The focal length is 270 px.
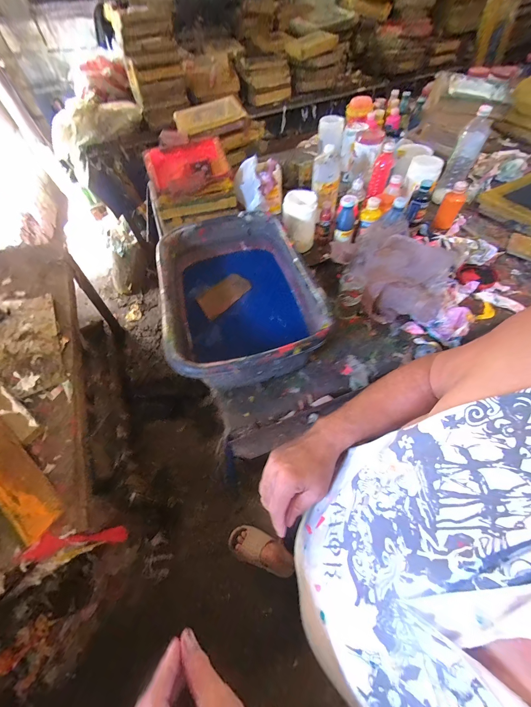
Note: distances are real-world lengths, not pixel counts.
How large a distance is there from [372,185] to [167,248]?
0.69m

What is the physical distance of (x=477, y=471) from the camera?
0.633 feet

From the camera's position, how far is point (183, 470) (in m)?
1.44

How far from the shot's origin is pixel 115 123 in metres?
1.47

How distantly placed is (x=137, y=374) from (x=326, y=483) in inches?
67.04

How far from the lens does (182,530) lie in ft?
4.33

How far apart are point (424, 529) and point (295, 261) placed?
0.54 metres

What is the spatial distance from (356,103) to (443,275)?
106.8 centimetres

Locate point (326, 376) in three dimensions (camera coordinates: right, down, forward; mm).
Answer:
(141, 55, 610)

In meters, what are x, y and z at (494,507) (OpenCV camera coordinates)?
(0.155, 0.105, 0.178)

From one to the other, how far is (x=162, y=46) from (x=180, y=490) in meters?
2.21

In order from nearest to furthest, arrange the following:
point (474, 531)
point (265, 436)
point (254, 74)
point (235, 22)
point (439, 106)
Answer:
point (474, 531) < point (265, 436) < point (439, 106) < point (254, 74) < point (235, 22)

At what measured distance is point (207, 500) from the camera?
56.05 inches

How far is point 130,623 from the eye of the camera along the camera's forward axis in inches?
48.08

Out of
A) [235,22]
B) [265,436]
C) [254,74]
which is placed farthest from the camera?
[235,22]

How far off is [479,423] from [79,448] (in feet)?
3.19

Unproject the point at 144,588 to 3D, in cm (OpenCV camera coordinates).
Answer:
(-58.3, 113.7, 128.1)

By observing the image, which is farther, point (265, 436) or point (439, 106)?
point (439, 106)

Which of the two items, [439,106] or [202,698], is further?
[439,106]

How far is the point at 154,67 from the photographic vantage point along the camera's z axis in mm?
1350

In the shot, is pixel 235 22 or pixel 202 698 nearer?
pixel 202 698

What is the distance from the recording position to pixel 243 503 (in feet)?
4.80

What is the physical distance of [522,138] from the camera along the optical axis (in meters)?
1.27
